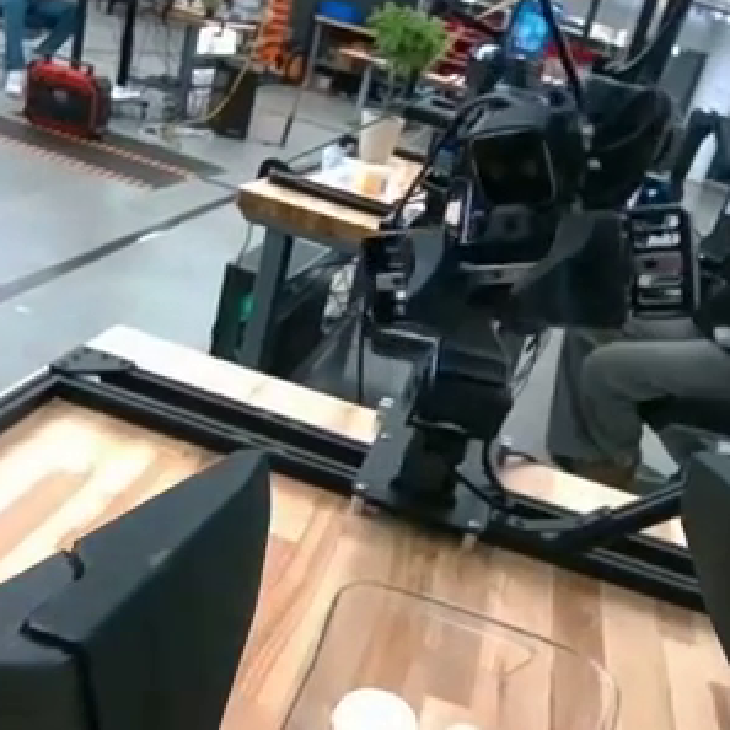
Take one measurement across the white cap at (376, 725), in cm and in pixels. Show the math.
Actual size ≈ 4.5 cm
Edges: (333, 725), (416, 725)
Size in the image = 416 - 333 = 83 px
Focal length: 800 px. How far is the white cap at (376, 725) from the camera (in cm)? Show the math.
Depth = focal length · actual size / size in the image = 800 · 4.5 / 83 = 43.4 cm
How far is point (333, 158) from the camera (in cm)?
210.0
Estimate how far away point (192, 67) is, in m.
5.12
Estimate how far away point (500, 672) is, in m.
0.58
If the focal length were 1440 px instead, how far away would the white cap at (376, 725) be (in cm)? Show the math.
Depth = focal length · actual size / size in the image = 1440 · 4.5 / 83 = 78.1 cm
